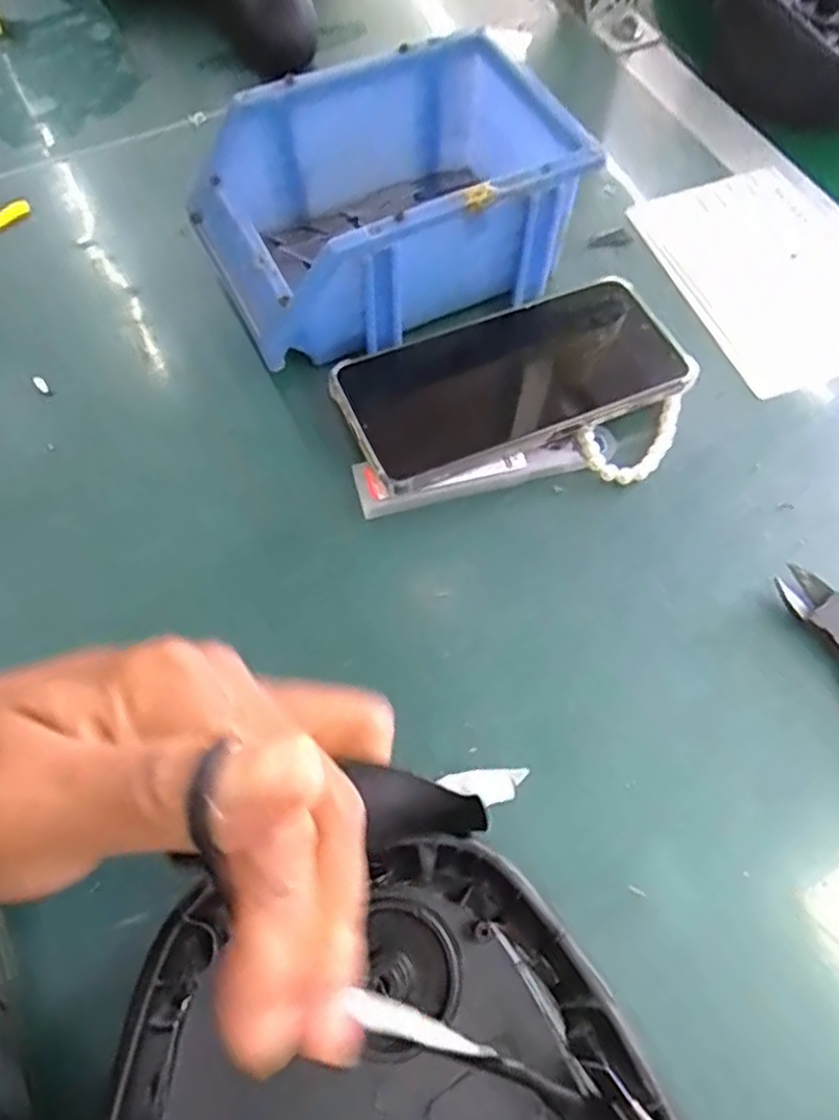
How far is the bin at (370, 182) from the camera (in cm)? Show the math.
Edges: (206, 252), (593, 137)
True size ≈ 20.7 cm
Apparent size = √((593 - 206)² + (252 - 137)²) = 404 px
Focal length ≈ 720 px
Depth = focal length · true size / apparent size = 720 · 20.7 / 404 = 36.9 cm
